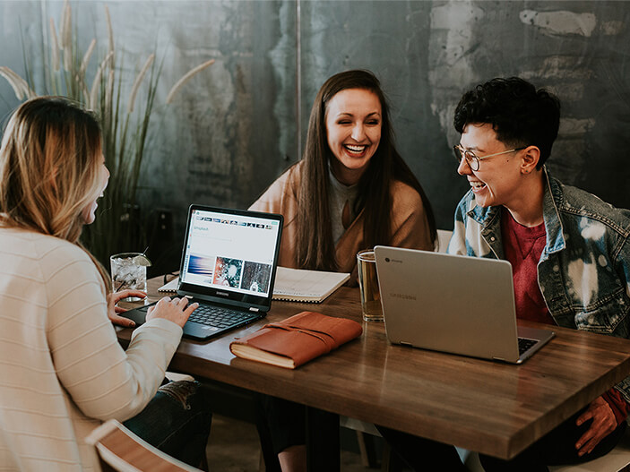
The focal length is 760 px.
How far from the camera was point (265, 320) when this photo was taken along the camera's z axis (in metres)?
1.84

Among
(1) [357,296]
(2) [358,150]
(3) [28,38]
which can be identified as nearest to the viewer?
(1) [357,296]

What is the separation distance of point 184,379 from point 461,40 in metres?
1.48

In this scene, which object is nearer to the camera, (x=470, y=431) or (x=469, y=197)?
(x=470, y=431)

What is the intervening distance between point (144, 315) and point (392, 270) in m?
0.68

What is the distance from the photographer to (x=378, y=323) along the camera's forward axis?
1.80 meters

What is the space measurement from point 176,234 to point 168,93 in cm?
67

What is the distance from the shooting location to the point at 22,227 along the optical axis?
56.6 inches

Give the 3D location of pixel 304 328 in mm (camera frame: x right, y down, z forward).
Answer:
(-23, 200, 1642)

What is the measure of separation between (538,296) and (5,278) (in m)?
1.29

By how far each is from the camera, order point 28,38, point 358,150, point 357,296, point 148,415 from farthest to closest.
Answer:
point 28,38
point 358,150
point 357,296
point 148,415

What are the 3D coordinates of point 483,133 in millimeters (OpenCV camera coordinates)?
(441, -267, 1978)

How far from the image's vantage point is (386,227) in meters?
2.43

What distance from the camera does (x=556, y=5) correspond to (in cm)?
241

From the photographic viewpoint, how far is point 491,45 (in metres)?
2.56

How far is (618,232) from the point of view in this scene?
1811 millimetres

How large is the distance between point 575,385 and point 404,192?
45.7 inches

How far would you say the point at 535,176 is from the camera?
1.98m

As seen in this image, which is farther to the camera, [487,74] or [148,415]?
[487,74]

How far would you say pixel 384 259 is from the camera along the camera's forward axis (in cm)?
158

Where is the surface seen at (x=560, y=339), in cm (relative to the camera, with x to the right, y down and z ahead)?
(54, 23, 168)

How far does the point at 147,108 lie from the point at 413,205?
4.57ft

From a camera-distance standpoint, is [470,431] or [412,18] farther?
[412,18]
